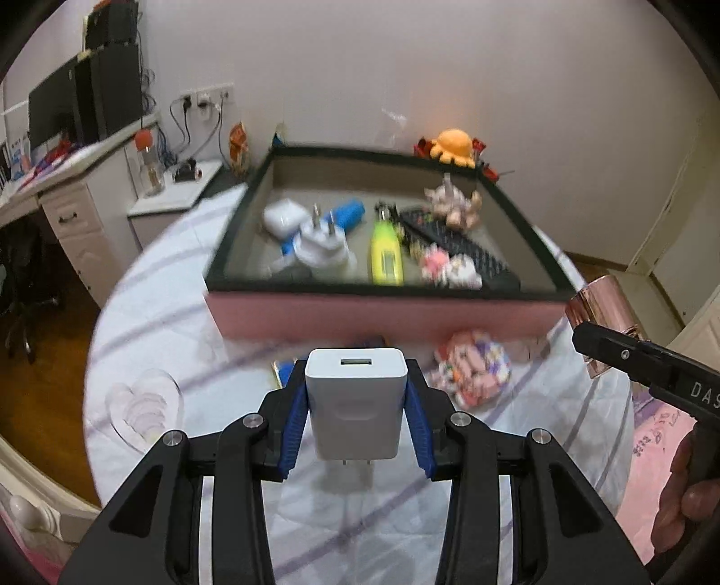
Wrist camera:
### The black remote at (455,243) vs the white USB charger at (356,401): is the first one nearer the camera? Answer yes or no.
No.

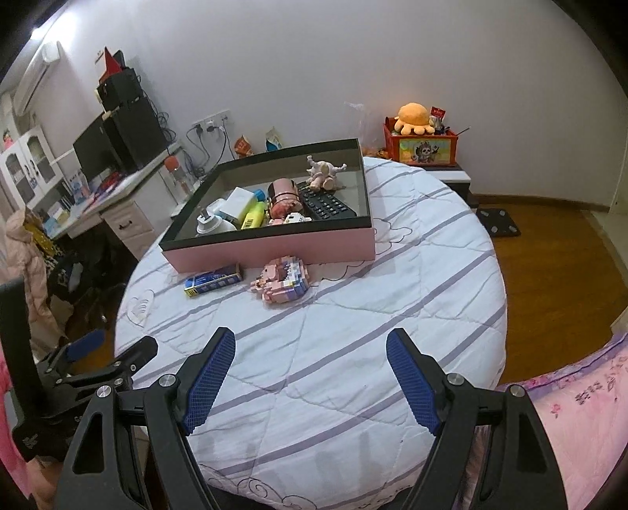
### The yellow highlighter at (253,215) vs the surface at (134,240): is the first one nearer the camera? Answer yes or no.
Yes.

